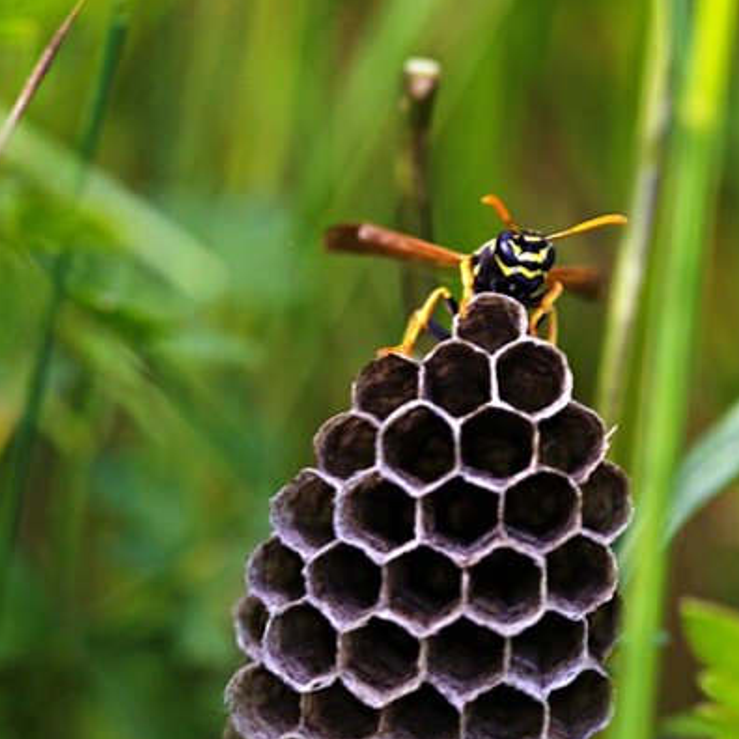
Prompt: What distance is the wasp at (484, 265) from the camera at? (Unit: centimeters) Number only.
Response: 24.1

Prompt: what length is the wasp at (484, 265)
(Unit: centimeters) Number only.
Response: 2.2

